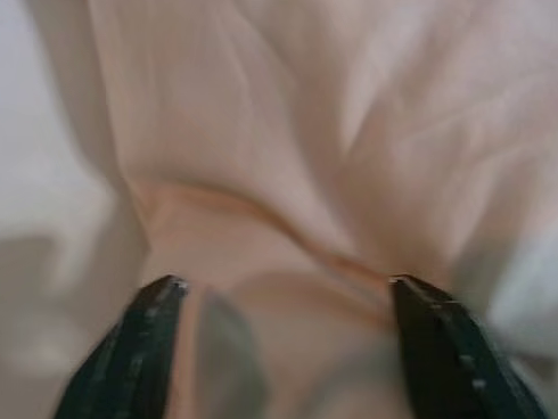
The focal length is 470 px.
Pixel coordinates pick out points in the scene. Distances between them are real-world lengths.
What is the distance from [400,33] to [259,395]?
9.0 centimetres

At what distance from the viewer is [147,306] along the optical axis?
90 mm

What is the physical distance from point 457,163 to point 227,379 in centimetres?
7.3

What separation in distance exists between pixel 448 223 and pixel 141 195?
111 mm

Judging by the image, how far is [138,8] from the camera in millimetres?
153

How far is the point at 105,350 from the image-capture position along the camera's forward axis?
79mm

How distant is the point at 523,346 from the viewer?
97 mm

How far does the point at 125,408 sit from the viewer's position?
70 mm

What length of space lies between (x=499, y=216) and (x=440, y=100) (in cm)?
2.7

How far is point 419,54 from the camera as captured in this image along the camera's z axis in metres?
0.105

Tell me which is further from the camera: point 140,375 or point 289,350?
point 289,350

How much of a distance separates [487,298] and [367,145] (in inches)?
1.68

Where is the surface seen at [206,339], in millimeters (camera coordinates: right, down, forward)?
(-18, 33, 116)

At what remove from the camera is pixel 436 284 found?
108 mm

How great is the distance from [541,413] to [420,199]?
4.9 cm

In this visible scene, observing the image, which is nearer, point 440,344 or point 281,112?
point 440,344

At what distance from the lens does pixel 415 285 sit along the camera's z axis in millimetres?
97

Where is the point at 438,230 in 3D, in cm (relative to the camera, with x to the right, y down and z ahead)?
(3.5, 0.5, 10.4)

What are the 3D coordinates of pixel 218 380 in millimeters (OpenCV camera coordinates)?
(-15, 42, 112)

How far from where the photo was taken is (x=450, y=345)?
0.276 ft

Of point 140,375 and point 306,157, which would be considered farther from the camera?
point 306,157
